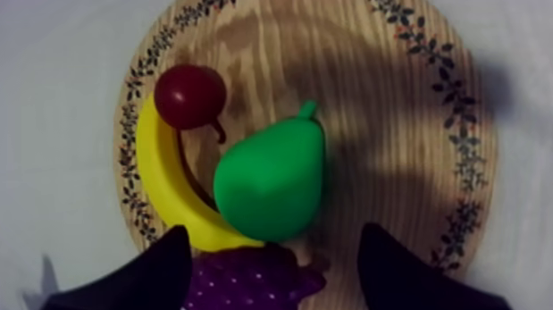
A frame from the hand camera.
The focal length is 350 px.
- Which one's further back, the pear at <272, 183> or pixel <365, 170>?
- Pixel <365, 170>
- Tell me which of pixel <257, 264> and pixel <107, 71> is more distant from the lens.
- Pixel <107, 71>
- From the viewpoint of this shot, is pixel <284, 129> under 40 centimeters away? Yes or no?
- Yes
